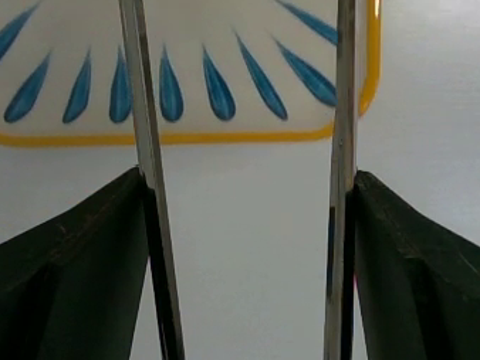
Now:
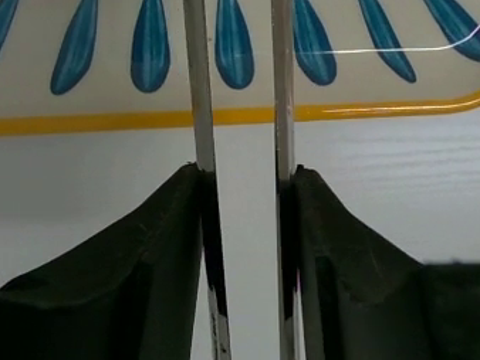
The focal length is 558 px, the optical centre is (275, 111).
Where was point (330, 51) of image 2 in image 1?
[231, 99]
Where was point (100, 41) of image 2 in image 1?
[91, 92]
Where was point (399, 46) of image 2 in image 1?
[277, 96]
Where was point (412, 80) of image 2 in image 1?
[285, 118]
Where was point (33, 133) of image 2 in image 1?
[52, 147]
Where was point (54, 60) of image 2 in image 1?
[65, 103]
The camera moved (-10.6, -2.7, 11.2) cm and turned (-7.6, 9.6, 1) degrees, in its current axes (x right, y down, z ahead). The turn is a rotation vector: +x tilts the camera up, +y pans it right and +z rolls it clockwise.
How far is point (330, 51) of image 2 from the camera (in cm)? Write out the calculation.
In image 1: (231, 99)
Lens distortion: small
Without the rotation = (231, 99) rotated by (7.6, -9.6, -1) degrees = (133, 24)
Disparity in x = 133 - 330 = -197 px
Pixels from centre = 133 - 275 = -142 px
Depth = (focal length × move right - pixels from centre × move ahead) / disparity = (558 × (-10.6) - (-142) × 11.2) / (-197) = (-5914.8 - (-1590.4)) / (-197) = -4324.4 / (-197) = 22.0 cm
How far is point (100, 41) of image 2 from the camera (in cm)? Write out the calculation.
In image 1: (91, 92)
Lens distortion: small
Without the rotation = (91, 92) rotated by (7.6, -9.6, -1) degrees = (-24, 17)
Disparity in x = -24 - 100 = -124 px
Pixels from centre = -24 - 275 = -299 px
Depth = (focal length × move right - pixels from centre × move ahead) / disparity = (558 × (-10.6) - (-299) × 11.2) / (-124) = (-5914.8 - (-3348.8)) / (-124) = -2566 / (-124) = 20.7 cm
